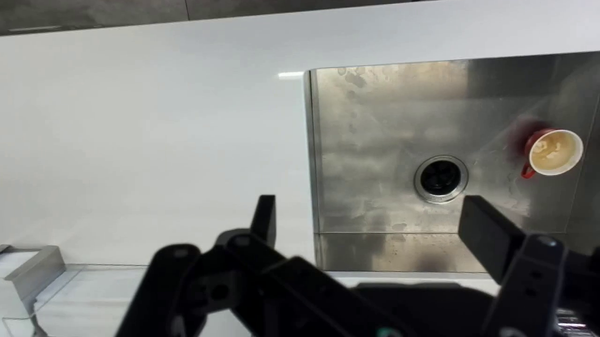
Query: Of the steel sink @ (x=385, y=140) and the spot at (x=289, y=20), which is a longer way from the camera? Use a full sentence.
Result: Of the steel sink @ (x=385, y=140) and the spot at (x=289, y=20), the more distant from the viewpoint is the steel sink @ (x=385, y=140).
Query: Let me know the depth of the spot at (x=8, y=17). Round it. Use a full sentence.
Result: Seen from the camera, the spot at (x=8, y=17) lies at a depth of 140 centimetres.
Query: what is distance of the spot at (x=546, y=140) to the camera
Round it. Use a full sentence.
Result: The spot at (x=546, y=140) has a depth from the camera of 70 centimetres.
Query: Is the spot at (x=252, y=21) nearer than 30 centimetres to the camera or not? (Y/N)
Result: N
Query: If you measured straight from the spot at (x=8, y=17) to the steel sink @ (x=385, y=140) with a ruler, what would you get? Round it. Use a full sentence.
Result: In the real scene, the spot at (x=8, y=17) and the steel sink @ (x=385, y=140) are separated by 162 centimetres, point to point.
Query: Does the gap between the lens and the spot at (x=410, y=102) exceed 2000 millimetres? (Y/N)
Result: N
